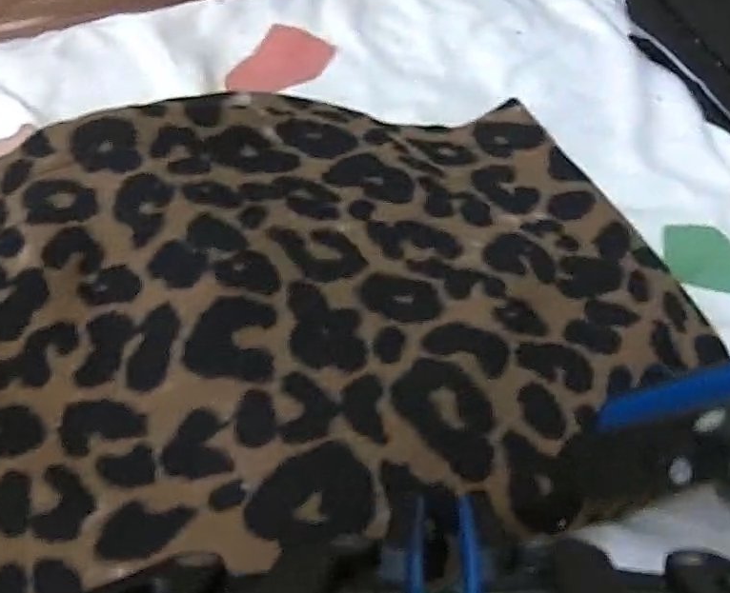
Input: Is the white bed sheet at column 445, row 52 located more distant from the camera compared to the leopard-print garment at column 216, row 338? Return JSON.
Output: {"answer": true}
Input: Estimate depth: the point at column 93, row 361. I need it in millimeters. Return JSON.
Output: {"answer_mm": 197}
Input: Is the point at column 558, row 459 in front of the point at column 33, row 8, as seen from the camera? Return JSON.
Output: {"answer": true}
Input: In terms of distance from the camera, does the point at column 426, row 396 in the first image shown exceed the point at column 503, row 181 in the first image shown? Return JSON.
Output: {"answer": false}
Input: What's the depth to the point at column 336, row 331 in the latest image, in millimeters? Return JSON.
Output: {"answer_mm": 206}
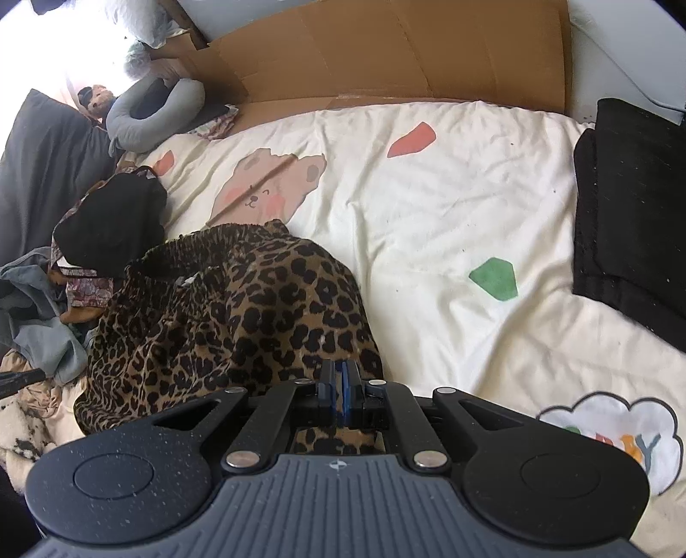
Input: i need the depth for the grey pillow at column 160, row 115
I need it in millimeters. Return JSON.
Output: {"answer_mm": 609}
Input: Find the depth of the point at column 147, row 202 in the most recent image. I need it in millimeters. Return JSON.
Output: {"answer_mm": 523}
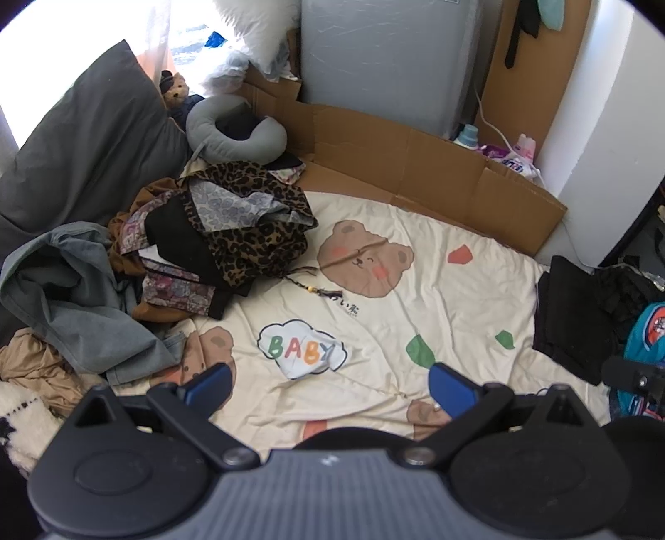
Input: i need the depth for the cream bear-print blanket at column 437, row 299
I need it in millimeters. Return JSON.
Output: {"answer_mm": 652}
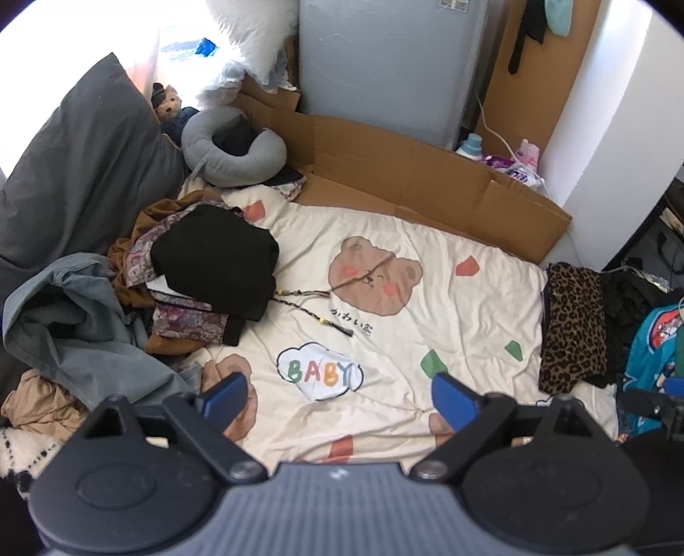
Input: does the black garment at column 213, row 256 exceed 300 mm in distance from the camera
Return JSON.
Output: {"answer": true}
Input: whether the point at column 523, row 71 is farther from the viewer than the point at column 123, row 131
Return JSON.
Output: {"answer": true}
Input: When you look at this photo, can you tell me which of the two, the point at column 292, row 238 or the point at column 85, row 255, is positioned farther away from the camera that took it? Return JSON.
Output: {"answer": "point at column 292, row 238"}
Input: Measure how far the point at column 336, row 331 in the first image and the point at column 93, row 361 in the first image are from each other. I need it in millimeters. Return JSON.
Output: {"answer_mm": 73}
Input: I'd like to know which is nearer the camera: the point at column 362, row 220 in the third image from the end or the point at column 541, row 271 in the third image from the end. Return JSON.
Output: {"answer": "point at column 541, row 271 in the third image from the end"}
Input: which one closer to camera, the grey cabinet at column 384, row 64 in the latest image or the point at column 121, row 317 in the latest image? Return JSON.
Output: {"answer": "point at column 121, row 317 in the latest image"}
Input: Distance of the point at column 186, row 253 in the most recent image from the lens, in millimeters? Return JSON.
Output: {"answer_mm": 570}
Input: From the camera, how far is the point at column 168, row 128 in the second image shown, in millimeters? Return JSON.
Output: {"answer_mm": 630}
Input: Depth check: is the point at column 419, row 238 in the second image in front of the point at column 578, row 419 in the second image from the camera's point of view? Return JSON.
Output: {"answer": false}
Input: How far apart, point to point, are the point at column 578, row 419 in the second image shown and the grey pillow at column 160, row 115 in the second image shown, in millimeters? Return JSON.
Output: {"answer_mm": 934}
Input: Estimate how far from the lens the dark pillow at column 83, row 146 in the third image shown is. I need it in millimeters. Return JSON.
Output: {"answer_mm": 467}
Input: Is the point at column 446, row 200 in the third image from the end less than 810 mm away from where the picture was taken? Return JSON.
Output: {"answer": true}
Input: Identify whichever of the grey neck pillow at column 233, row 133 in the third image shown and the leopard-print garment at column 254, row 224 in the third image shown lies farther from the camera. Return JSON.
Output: {"answer": "grey neck pillow"}
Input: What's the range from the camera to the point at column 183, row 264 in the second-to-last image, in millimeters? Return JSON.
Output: {"answer_mm": 557}
